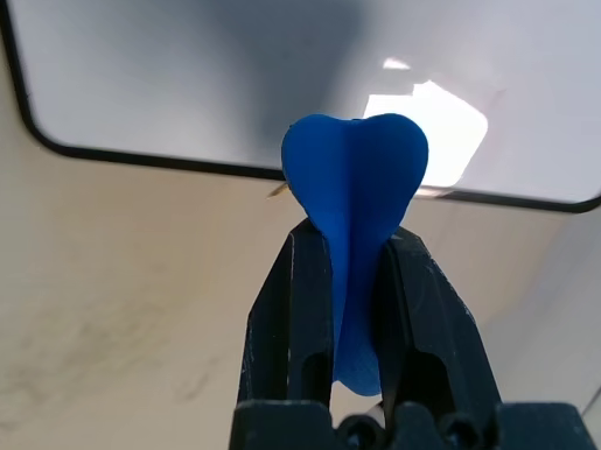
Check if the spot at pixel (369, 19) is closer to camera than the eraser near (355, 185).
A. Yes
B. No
B
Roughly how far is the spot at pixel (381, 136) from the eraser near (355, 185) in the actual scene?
0.5 inches.
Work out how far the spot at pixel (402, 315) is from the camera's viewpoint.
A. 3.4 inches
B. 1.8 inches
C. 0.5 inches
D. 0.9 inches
A
